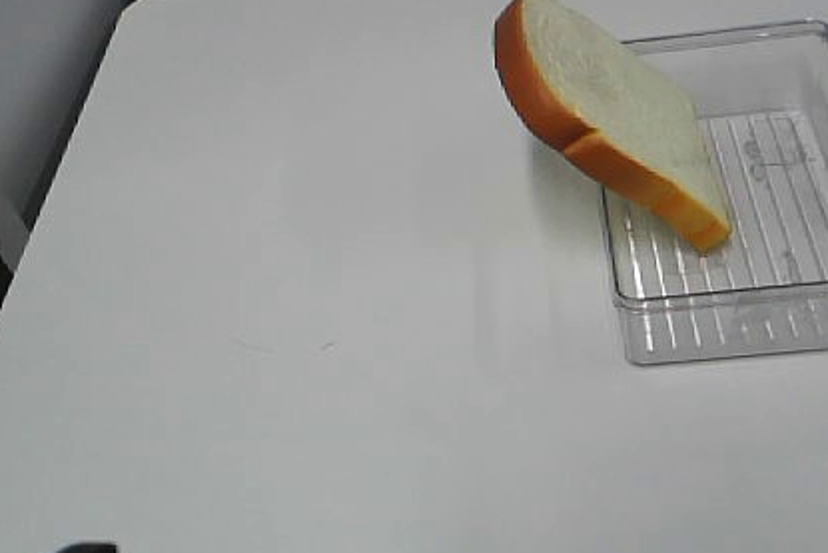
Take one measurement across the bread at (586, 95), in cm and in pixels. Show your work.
Actual span ≈ 13.8 cm
Edges: (495, 28), (725, 198)
Span in the image = √((725 − 495)² + (198 − 28)²) = 286 px
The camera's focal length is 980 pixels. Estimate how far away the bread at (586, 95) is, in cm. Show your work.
Distance from the camera = focal length × actual span ÷ span in the image = 980 × 13.8 ÷ 286 = 47.3 cm
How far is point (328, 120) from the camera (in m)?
0.584
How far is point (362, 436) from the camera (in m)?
0.435
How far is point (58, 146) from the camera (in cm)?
63.1
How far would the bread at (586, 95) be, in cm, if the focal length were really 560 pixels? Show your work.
Distance from the camera = focal length × actual span ÷ span in the image = 560 × 13.8 ÷ 286 = 27.0 cm
